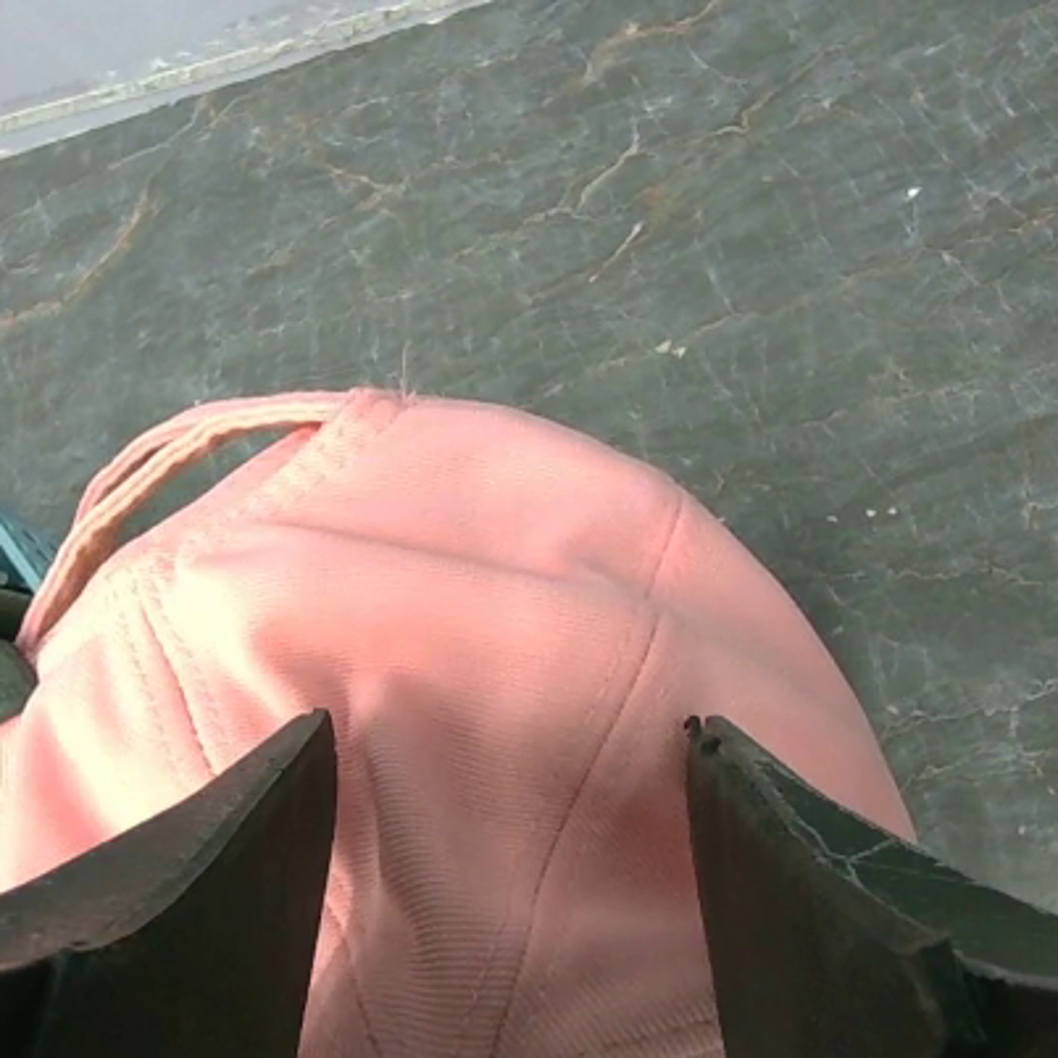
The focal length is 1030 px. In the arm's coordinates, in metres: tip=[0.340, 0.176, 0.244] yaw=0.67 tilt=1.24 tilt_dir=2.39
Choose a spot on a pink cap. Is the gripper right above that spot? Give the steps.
Pink cap: pixel (511, 611)
Where the gripper would land: (514, 754)
Offset right in the picture ≈ 0.000 m
Offset up in the picture ≈ 0.022 m
Picture right, in the arm's axes = (cos(yaw), sin(yaw)) = (cos(0.67), sin(0.67)) = (0.784, 0.621)
Picture up, in the arm's axes = (-sin(yaw), cos(yaw)) = (-0.621, 0.784)
Move = offset right × picture right + offset up × picture up = 0.000 × (0.784, 0.621) + 0.022 × (-0.621, 0.784) = (-0.014, 0.017) m
Goal = tip + move = (0.340, 0.176) + (-0.014, 0.017) = (0.326, 0.193) m
Distance to move = √((-0.014)² + 0.017²) = 0.022 m
Lined up (within 0.02 m)? 0.022 ≥ 0.02, so no
